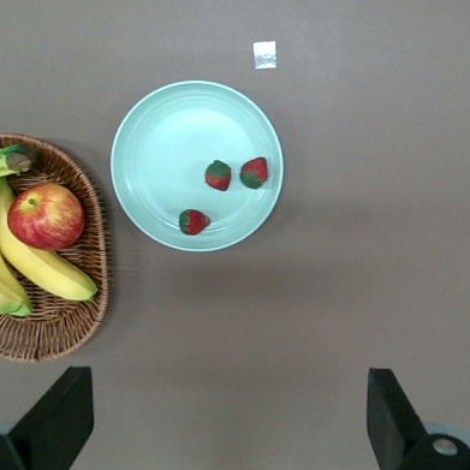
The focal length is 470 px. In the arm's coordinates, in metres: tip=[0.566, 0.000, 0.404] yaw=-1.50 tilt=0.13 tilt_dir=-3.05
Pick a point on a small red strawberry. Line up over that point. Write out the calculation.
Small red strawberry: pixel (194, 221)
Where the gripper would land: (250, 184)
Offset right in the image ≈ -0.066 m
Offset up in the image ≈ -0.040 m
Image right, in the arm's axes = (cos(yaw), sin(yaw)) = (cos(-1.50), sin(-1.50)) = (0.071, -0.997)
Image up, in the arm's axes = (-sin(yaw), cos(yaw)) = (0.997, 0.071)
Move = offset right · image right + offset up · image up = -0.066 · (0.071, -0.997) + (-0.040) · (0.997, 0.071) = (-0.045, 0.063) m
Target = tip + move = (0.566, 0.000) + (-0.045, 0.063) = (0.521, 0.063) m
Length of the move = √((-0.045)² + 0.063²) = 0.077 m
Lined up to begin with (within 0.02 m)? 0.077 ≥ 0.02, so no
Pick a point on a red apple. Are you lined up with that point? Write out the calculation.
Red apple: pixel (45, 214)
Where the gripper would land: (250, 184)
Offset right in the image ≈ -0.218 m
Offset up in the image ≈ -0.019 m
Image right, in the arm's axes = (cos(yaw), sin(yaw)) = (cos(-1.50), sin(-1.50)) = (0.071, -0.997)
Image up, in the arm's axes = (-sin(yaw), cos(yaw)) = (0.997, 0.071)
Move = offset right · image right + offset up · image up = -0.218 · (0.071, -0.997) + (-0.019) · (0.997, 0.071) = (-0.034, 0.216) m
Target = tip + move = (0.566, 0.000) + (-0.034, 0.216) = (0.532, 0.216) m
Length of the move = √((-0.034)² + 0.216²) = 0.219 m
Lined up (within 0.02 m)? 0.219 ≥ 0.02, so no
